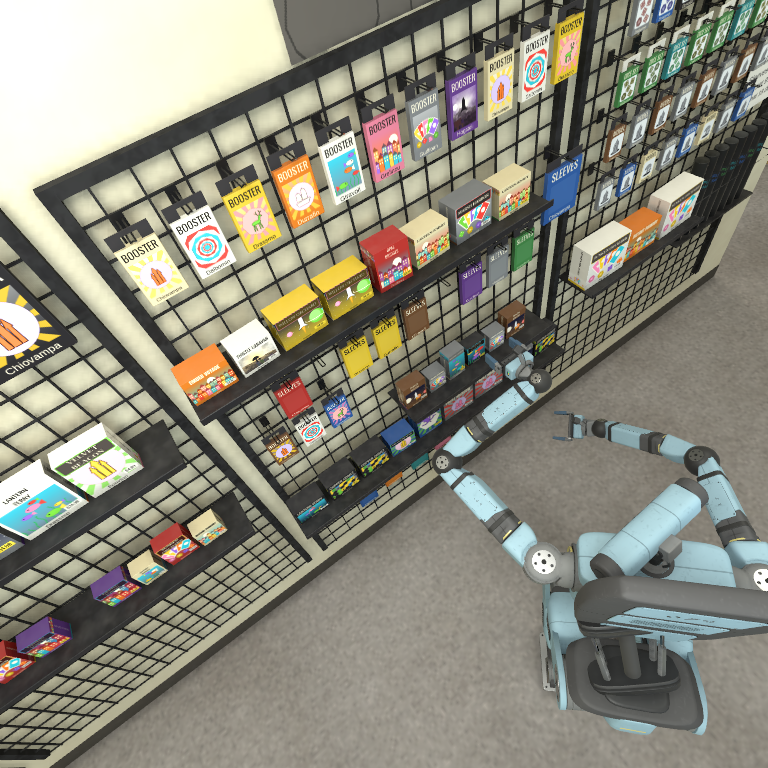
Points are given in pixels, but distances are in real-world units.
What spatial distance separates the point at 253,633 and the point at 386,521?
85.5 centimetres

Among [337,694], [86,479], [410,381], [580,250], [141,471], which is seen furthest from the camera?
[337,694]

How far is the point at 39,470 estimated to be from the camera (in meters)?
1.11

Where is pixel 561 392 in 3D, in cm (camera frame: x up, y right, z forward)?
(-5.1, 107.0, 301.0)

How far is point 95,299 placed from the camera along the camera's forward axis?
107.3 cm

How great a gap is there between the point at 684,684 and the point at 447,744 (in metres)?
1.06

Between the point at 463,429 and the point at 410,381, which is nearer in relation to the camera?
the point at 463,429

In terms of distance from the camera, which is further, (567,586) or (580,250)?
(580,250)

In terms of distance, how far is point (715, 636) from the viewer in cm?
131.9

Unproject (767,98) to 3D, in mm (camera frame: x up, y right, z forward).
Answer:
(1287, 1729, 2252)

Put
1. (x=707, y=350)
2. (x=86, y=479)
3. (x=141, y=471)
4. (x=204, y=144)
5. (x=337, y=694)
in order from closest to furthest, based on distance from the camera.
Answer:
(x=204, y=144)
(x=86, y=479)
(x=141, y=471)
(x=337, y=694)
(x=707, y=350)

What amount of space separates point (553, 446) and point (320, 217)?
2065 millimetres

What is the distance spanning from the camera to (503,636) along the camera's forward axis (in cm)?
229.5

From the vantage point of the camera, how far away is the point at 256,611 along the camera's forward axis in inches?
96.25

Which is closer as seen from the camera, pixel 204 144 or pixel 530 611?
pixel 204 144

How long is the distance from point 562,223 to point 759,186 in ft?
9.94

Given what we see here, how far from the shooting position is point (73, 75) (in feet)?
2.72

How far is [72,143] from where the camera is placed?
0.88 metres

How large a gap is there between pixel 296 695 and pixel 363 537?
30.19 inches

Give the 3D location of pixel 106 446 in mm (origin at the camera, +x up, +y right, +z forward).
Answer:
(-145, -643, 1156)

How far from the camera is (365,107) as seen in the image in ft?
3.47

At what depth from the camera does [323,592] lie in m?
2.55

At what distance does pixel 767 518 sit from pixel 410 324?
2.11 metres
